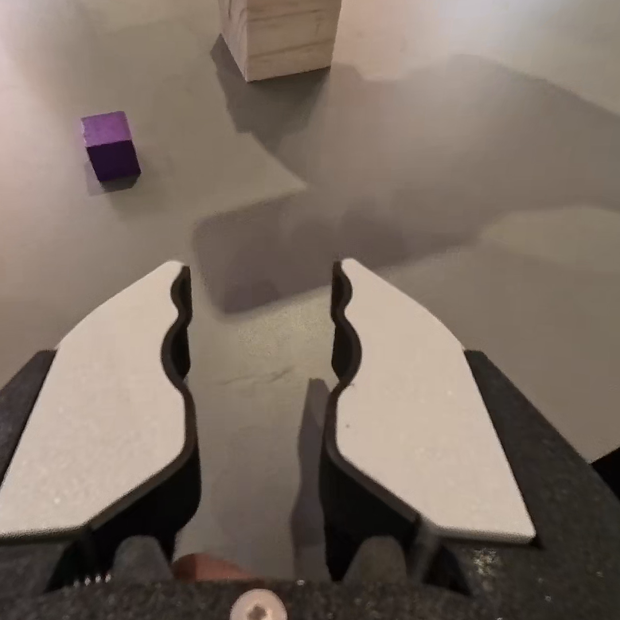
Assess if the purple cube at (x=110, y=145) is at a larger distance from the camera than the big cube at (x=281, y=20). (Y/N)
N
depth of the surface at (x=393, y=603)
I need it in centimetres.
5.2 centimetres
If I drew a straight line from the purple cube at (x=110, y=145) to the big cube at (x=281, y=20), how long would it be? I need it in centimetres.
10.9 centimetres
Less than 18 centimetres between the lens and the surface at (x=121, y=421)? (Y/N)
Y
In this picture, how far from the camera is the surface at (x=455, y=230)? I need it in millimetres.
214 millimetres
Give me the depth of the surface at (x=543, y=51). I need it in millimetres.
289 millimetres
